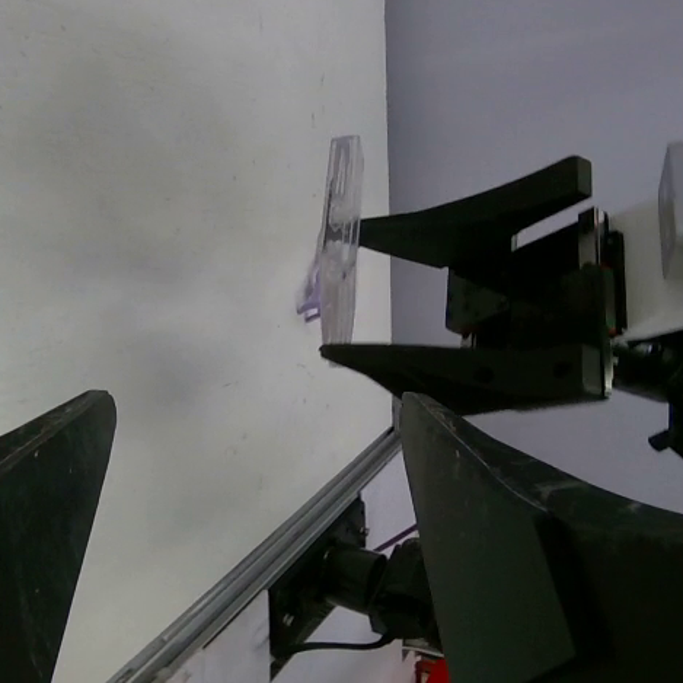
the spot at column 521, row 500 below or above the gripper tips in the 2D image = below
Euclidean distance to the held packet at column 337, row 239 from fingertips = 128 mm
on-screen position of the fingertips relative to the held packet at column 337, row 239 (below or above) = below
